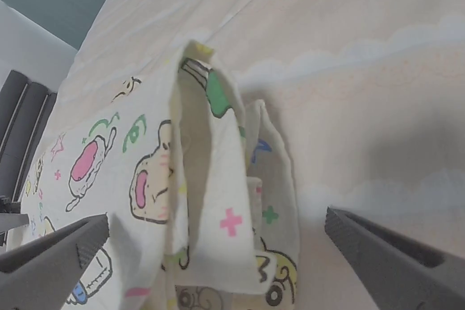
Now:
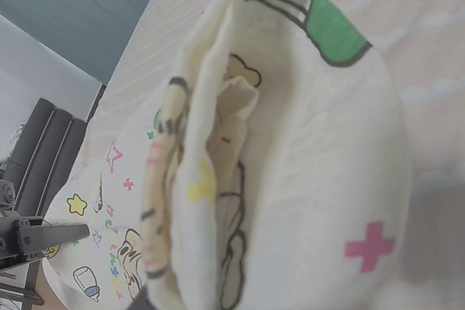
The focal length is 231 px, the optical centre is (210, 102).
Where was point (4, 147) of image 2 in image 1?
out of view
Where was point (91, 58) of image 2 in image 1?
[68, 23]
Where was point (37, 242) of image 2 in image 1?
moved
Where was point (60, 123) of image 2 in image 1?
[34, 97]
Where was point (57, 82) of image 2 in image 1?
[30, 52]
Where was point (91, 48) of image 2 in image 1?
[68, 11]
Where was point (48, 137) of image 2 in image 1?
[22, 113]
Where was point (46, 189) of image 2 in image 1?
[21, 172]
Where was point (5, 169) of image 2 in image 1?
out of view
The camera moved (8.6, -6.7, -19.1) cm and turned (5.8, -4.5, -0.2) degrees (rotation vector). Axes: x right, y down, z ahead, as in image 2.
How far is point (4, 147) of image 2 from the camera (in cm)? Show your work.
Same point in image 1: out of view, so can't triangulate
Depth ~ 146.6 cm
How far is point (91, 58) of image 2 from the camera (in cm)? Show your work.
Same point in image 1: (68, 23)
Lens distortion: too large to triangulate
Depth ~ 202.1 cm
